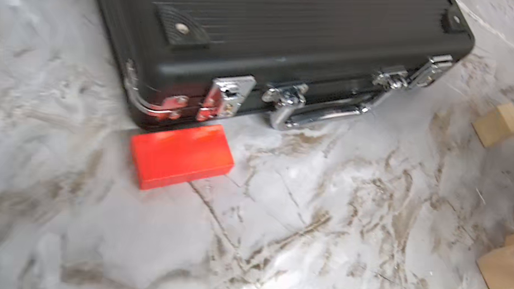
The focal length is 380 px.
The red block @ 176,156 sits 233 millimetres from the camera.
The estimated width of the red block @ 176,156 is 31 millimetres.
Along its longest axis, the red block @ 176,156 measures 60 millimetres.
